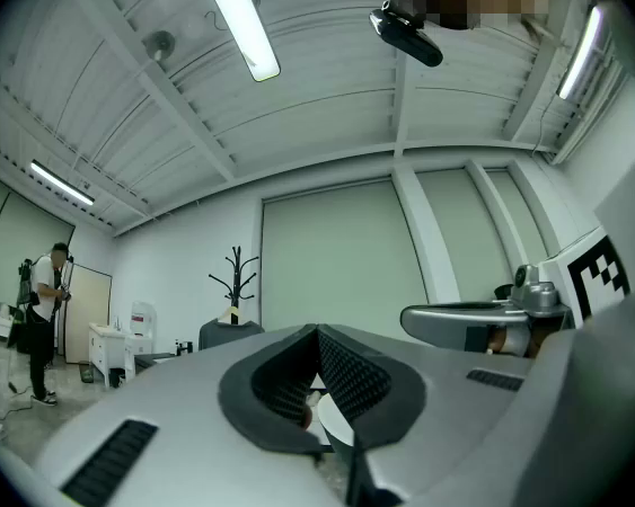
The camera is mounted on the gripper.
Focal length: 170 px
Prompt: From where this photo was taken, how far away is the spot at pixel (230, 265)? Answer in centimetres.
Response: Maybe 171 cm.

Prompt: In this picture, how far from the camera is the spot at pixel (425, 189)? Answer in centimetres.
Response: Close to 166 cm.

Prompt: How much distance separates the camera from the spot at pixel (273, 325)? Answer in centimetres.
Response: Close to 160 cm.

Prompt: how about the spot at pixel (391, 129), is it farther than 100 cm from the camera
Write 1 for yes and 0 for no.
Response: 1

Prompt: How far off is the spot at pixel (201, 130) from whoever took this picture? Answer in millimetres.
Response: Roughly 1208 mm.

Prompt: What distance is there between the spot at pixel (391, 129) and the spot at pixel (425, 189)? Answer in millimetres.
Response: roughly 778 mm

